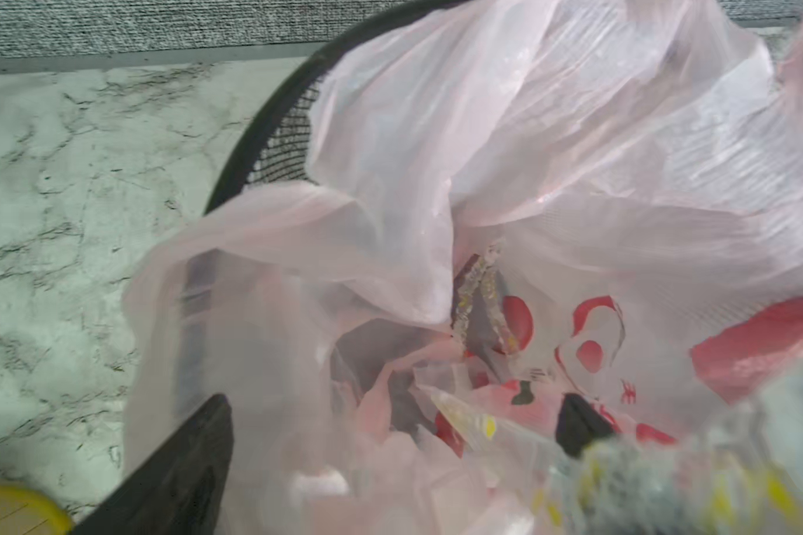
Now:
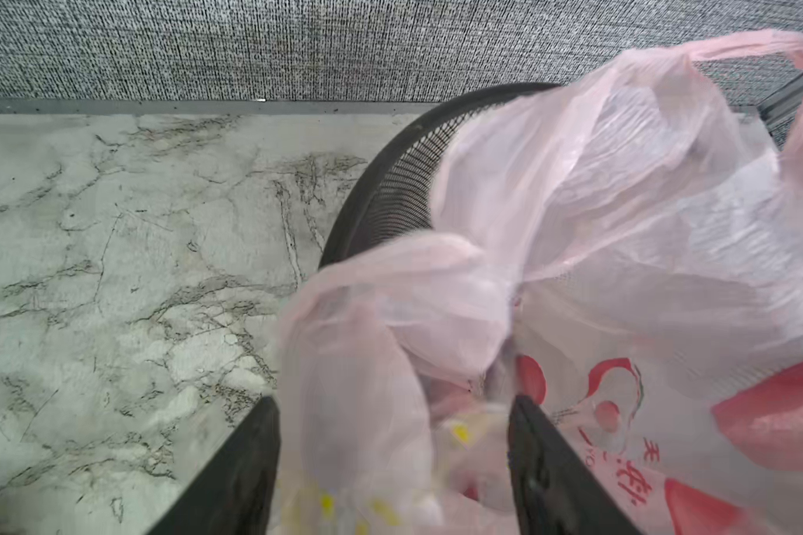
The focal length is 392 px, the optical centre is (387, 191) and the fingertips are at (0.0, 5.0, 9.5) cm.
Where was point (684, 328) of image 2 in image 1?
[663, 261]
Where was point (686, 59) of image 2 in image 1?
out of view
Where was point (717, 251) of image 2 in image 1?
[698, 177]
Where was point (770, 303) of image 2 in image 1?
[759, 232]
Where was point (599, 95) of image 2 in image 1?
out of view
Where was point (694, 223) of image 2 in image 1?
[670, 146]
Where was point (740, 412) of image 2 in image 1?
[722, 352]
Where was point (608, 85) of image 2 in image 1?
out of view
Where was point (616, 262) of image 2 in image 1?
[592, 197]
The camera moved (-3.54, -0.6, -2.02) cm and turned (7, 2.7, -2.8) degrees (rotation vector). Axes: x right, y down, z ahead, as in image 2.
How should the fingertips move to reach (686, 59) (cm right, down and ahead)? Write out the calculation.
In image 1: out of view, so can't triangulate
Depth: about 19.5 cm
Right of the camera: about 14.9 cm
Down from the camera: about -6.2 cm
Offset = (right, down, depth) - fingertips = (14.9, -6.2, 19.5) - (0.0, 5.0, 9.5) = (14.9, -11.2, 10.0) cm
Between the fingers? no
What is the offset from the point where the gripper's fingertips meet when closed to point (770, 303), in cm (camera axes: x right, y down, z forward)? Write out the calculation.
In image 1: (759, 232)
Lens distortion: small
With the camera's turn undone = (759, 232) rotated by (-7, -2.7, 2.8) degrees = (730, 296)
Parallax in x = 730 - 770 = -40 px
Pixels from centre = 730 - 387 = 343 px
Depth = (focal length * move right - pixels from centre * move ahead) / parallax = (392 * (-3.54) - 343 * (-2.02)) / (-40) = (-1387.68 - (-692.86)) / (-40) = -694.82 / (-40) = 17.4 cm
Right of the camera: about 17.0 cm
Down from the camera: about 4.6 cm
Offset = (right, down, depth) - fingertips = (17.0, 4.6, 17.4) - (0.0, 5.0, 9.5) = (17.0, -0.4, 7.9) cm
Between the fingers? no
